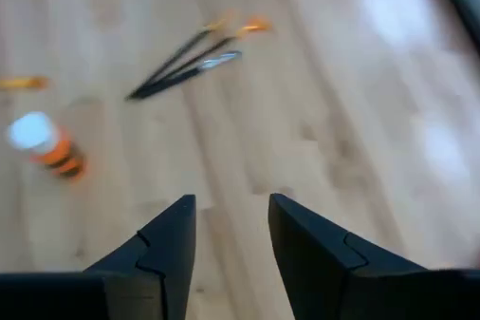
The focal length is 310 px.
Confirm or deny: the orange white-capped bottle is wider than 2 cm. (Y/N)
Y

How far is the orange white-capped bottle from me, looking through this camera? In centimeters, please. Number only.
21.9

